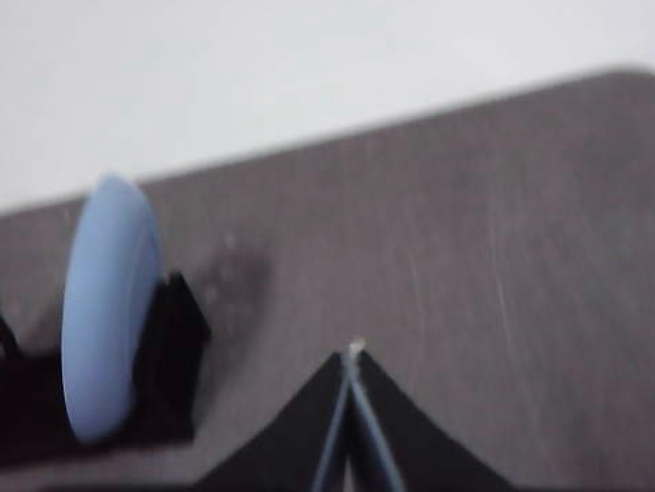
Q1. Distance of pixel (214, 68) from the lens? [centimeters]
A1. That's 74.5 cm.

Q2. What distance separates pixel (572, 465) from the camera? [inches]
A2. Depth: 15.4 in.

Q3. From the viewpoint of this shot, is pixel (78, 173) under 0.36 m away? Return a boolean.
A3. false

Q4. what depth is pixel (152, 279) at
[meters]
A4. I'd estimate 0.486 m.

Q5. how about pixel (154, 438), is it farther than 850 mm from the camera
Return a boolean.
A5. false

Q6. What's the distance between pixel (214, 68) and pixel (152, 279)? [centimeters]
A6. ~35.0 cm

